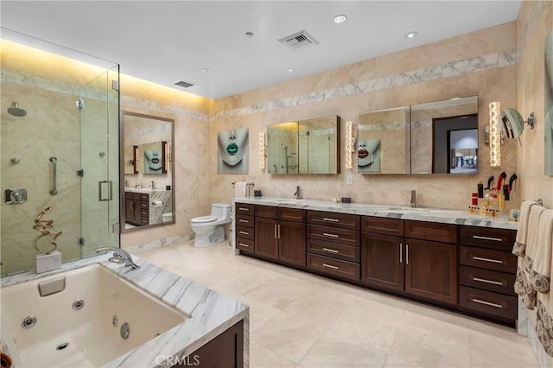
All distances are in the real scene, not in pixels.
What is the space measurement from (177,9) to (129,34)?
0.83 m

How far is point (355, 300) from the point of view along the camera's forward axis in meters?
2.60

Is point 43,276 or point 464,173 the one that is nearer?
point 43,276

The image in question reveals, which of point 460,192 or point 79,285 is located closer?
point 79,285

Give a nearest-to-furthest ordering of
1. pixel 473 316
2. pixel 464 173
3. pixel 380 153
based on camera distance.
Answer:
pixel 473 316 → pixel 464 173 → pixel 380 153

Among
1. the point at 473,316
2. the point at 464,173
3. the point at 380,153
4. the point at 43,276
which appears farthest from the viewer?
the point at 380,153

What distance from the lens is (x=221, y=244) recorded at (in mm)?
4719

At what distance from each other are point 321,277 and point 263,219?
115cm

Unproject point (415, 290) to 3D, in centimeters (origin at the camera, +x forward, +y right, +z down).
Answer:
(249, 139, 107)

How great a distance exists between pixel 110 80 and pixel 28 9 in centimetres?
81

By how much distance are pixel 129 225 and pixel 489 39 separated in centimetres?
535

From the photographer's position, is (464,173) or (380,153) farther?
(380,153)

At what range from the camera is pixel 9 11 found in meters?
2.34

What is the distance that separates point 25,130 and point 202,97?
314cm

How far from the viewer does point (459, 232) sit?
2.27 meters

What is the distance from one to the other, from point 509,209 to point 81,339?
3.98 metres

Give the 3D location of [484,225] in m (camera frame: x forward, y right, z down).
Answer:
(2.15, 1.79, 0.36)

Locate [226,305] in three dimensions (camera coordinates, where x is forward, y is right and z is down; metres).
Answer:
(1.35, -0.27, 0.66)

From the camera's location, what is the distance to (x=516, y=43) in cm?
249

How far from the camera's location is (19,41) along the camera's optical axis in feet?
7.97

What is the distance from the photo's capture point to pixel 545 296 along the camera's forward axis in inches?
48.4

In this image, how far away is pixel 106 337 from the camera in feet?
6.24

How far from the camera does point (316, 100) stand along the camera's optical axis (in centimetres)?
382
